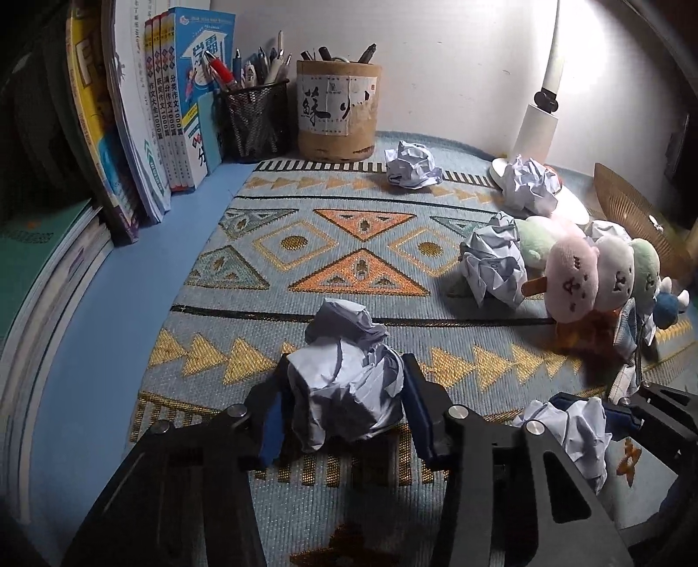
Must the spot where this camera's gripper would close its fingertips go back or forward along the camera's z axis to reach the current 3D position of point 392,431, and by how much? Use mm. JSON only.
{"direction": "back", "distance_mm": 21}

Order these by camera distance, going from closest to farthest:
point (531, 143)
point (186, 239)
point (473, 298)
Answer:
point (473, 298), point (186, 239), point (531, 143)

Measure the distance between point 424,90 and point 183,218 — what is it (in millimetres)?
335

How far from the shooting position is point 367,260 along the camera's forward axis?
0.593ft

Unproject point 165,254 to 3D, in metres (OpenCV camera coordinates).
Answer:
(-0.147, -0.030, 0.181)

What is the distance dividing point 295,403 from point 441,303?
0.11m

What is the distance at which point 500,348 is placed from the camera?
139 mm

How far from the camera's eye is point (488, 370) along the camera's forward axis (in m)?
0.13

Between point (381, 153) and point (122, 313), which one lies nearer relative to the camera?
point (122, 313)

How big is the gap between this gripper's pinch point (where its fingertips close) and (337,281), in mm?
55

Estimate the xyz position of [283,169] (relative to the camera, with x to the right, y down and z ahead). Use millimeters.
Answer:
(-70, -135, 271)

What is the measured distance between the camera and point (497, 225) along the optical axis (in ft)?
0.47

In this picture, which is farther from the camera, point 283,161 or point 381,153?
point 381,153

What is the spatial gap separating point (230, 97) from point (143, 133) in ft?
0.40

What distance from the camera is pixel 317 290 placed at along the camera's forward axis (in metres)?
0.16

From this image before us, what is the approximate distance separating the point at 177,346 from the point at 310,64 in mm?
275

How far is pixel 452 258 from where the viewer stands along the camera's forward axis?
0.610ft

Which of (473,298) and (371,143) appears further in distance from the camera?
(371,143)

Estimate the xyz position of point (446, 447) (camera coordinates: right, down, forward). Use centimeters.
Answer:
(2.9, 4.5, 6.4)

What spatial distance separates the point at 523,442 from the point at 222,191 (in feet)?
0.98

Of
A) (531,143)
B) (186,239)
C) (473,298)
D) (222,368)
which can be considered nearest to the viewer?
(222,368)

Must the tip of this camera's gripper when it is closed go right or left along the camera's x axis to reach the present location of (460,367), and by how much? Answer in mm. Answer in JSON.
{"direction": "right", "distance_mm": 62}

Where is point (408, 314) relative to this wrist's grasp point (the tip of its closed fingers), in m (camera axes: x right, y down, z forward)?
(0.037, -0.021, 0.023)

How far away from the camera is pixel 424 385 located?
0.09m

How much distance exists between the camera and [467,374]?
12.8 centimetres

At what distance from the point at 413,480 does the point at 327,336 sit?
7.7cm

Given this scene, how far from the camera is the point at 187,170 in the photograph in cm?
22.4
